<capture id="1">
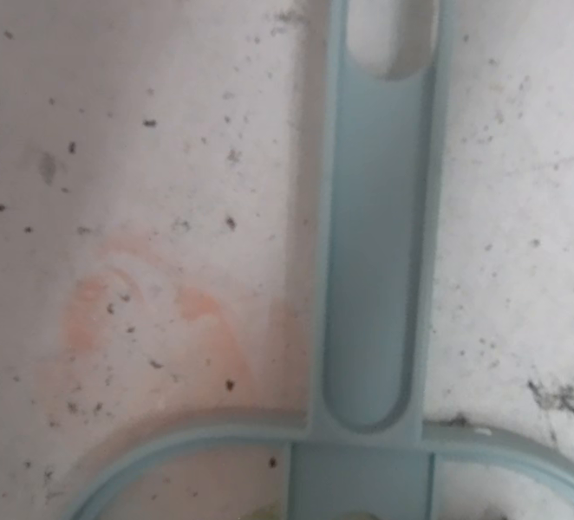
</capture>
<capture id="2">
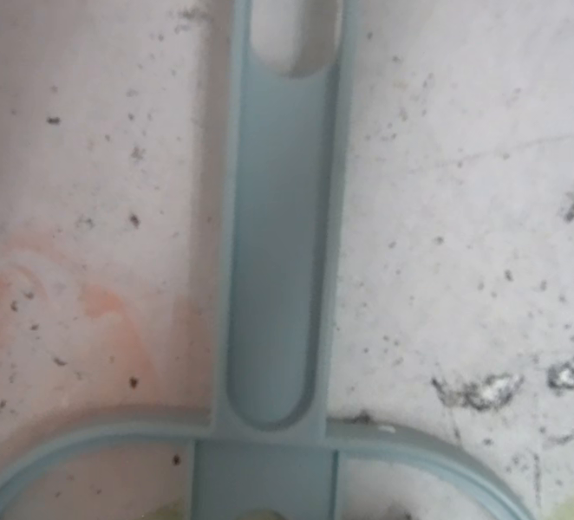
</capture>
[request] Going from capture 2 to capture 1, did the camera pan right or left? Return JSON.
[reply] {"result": "left"}
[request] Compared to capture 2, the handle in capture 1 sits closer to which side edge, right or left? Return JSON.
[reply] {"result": "right"}
